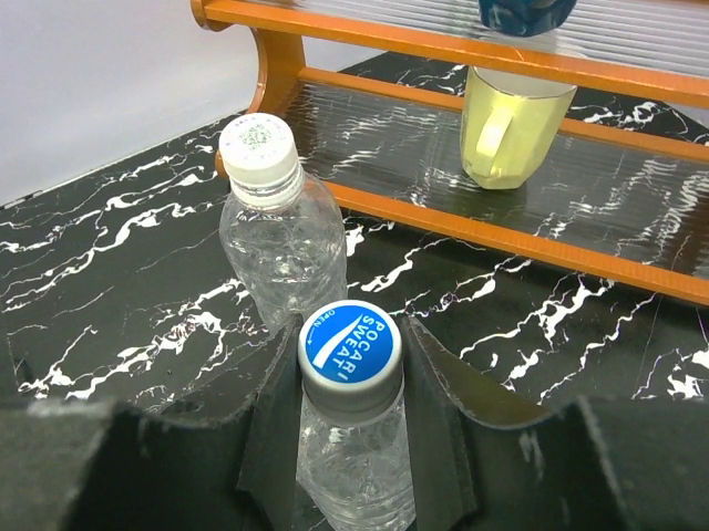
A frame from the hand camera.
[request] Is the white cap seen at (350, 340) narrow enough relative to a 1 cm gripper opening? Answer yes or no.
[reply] No.
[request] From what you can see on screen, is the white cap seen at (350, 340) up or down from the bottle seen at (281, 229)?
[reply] Down.
